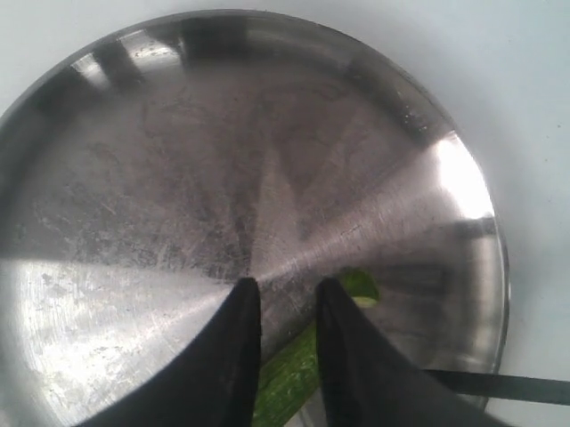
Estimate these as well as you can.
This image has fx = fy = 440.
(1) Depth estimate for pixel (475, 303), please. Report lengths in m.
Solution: 0.221 m
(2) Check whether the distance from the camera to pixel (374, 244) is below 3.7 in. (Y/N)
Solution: N
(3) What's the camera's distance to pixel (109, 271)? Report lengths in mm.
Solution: 206 mm
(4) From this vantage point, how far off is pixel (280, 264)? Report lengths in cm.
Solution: 21.4 cm
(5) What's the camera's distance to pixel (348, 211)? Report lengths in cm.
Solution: 21.9 cm
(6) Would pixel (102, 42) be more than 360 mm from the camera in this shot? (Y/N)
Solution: N
